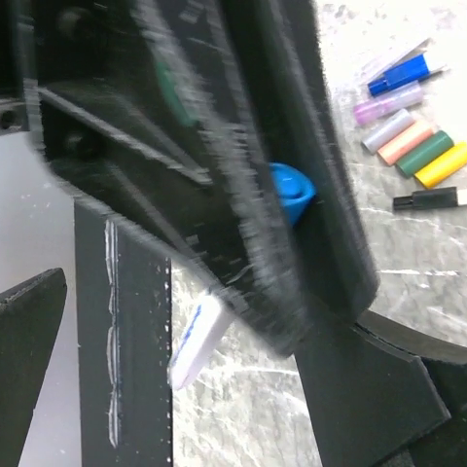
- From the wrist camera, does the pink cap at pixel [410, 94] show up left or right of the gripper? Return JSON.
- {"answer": "right"}
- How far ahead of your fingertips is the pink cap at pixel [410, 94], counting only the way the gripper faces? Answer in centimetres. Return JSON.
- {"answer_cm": 13.5}
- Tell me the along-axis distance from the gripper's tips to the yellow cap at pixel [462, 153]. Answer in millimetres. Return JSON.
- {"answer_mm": 95}
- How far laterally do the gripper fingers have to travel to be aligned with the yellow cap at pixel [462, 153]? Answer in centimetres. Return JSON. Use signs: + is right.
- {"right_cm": 16.5}
